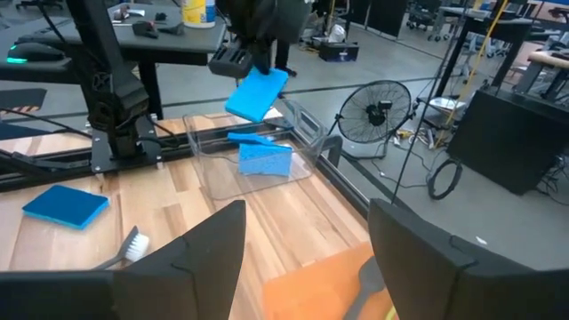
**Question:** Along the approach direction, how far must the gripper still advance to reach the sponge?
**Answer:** 14.6 in

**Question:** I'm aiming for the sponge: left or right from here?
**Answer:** left

